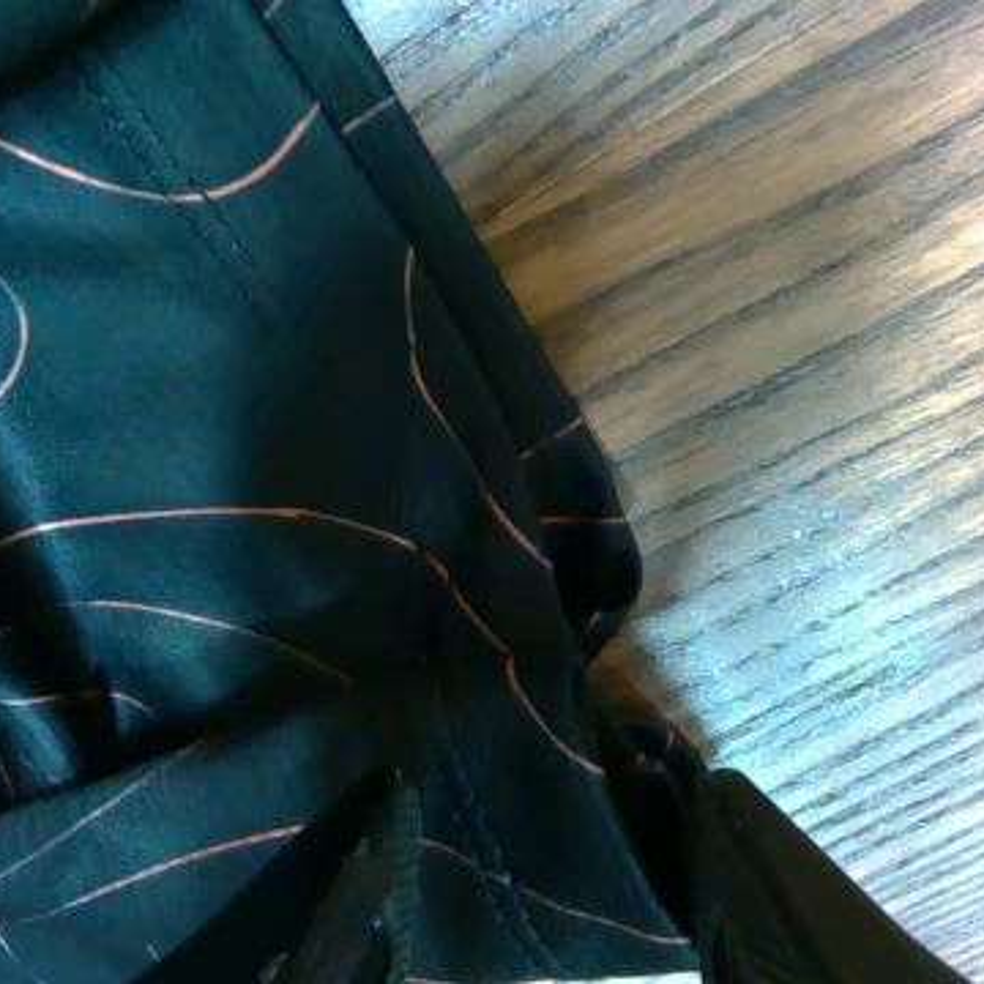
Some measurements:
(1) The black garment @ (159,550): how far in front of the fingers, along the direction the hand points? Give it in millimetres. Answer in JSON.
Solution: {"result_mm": 23}
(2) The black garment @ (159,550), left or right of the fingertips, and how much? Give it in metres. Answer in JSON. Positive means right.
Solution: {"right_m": -0.05}
